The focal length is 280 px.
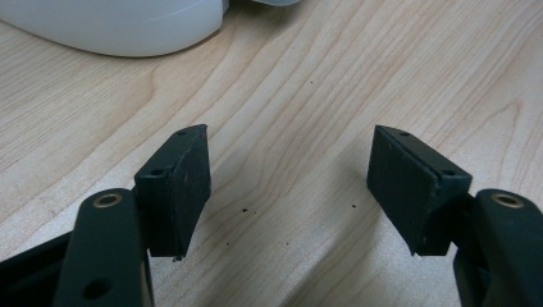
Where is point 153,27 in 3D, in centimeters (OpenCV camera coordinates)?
(-5.0, -5.3, 11.7)

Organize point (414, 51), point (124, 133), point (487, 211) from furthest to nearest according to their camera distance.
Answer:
point (414, 51) → point (124, 133) → point (487, 211)

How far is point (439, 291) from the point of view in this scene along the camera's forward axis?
90 mm

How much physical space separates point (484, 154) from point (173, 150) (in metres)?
0.119

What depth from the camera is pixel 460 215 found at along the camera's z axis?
0.064 m

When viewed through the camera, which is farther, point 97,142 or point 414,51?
point 414,51

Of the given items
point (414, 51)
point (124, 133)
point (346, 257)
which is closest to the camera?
point (346, 257)

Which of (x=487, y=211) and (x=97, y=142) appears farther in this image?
(x=97, y=142)

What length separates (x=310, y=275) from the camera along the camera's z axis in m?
0.091

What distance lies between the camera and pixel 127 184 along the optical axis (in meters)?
0.104

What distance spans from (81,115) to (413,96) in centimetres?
14.5

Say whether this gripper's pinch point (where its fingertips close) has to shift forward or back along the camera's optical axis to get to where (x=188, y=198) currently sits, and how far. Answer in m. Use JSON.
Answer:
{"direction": "back", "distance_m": 0.030}

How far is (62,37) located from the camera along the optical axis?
12.7 centimetres

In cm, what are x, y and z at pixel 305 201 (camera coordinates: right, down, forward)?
(1.2, 1.8, 10.3)

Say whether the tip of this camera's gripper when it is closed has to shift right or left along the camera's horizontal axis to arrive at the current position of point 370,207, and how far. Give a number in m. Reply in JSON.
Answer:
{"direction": "right", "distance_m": 0.032}

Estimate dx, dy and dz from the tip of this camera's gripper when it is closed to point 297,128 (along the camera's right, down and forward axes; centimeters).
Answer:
(0.6, -0.6, 0.8)

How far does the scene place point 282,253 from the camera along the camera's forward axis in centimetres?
9.4

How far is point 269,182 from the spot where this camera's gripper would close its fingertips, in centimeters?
1.7

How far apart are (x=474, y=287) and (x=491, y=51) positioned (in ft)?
0.430

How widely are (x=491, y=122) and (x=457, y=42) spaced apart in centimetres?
4.8

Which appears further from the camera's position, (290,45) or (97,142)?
(290,45)

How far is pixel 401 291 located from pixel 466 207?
41 mm

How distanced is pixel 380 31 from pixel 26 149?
0.556 ft

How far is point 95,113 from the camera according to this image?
11.8 cm

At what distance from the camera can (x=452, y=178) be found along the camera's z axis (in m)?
0.061

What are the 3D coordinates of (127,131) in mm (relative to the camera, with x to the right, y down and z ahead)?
(-60, -9, 115)

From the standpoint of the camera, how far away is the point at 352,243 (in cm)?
9.6
